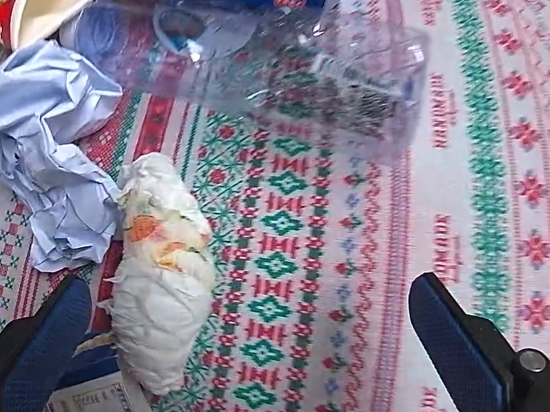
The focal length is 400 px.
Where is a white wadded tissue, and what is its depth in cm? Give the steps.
Pixel: (162, 264)
Edges: (116, 269), (215, 281)
Apparent size = √((215 - 116)² + (281 - 269)²) = 100 px
Physical size ≈ 3.6 cm
Depth = focal length × physical size / apparent size = 400 × 3.6 / 100 = 14.4 cm
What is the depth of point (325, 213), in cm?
16.0
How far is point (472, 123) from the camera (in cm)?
16.4
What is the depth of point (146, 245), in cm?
13.3
